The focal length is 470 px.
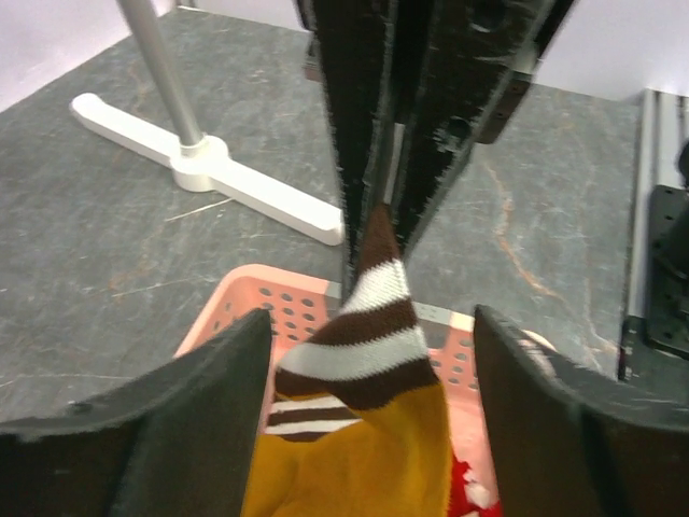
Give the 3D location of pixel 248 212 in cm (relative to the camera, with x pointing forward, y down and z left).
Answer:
(45.8, -4.4, 9.2)

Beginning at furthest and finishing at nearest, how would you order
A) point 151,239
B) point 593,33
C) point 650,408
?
point 593,33 > point 151,239 > point 650,408

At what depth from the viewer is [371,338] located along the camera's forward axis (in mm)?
137

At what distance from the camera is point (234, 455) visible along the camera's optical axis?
0.353 ft

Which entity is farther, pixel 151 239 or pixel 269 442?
pixel 151 239

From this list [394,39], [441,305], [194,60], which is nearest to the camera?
[394,39]

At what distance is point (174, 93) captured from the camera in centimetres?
41.4

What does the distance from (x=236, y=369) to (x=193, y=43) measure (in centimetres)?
68.9

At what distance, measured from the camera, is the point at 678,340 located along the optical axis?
13.50 inches

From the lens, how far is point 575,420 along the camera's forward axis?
2.71 inches

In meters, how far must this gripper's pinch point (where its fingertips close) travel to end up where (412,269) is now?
0.264

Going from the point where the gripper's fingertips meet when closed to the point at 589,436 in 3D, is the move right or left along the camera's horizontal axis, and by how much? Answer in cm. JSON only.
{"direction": "right", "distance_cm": 2.7}

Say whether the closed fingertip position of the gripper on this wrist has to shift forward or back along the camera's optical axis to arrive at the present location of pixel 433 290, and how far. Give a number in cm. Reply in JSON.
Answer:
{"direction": "forward", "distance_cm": 24.3}

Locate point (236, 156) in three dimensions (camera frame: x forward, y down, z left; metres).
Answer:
(0.515, -0.110, 0.117)

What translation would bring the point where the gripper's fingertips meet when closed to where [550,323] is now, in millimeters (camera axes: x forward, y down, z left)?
(218, 34, -159)

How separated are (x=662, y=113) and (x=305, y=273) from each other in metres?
0.495

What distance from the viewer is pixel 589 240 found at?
42.3 cm

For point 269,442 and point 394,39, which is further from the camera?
point 269,442

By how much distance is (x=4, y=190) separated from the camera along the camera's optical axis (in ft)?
1.600

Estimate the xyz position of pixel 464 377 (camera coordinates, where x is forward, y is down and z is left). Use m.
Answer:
(0.307, 0.080, -0.081)

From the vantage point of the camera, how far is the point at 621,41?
0.557m

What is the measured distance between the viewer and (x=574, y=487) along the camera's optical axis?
7.0cm

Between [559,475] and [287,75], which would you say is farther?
[287,75]

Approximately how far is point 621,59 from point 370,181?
607mm

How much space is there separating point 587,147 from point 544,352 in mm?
499

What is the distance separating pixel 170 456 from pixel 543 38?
13.6 cm

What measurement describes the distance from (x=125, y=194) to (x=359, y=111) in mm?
421
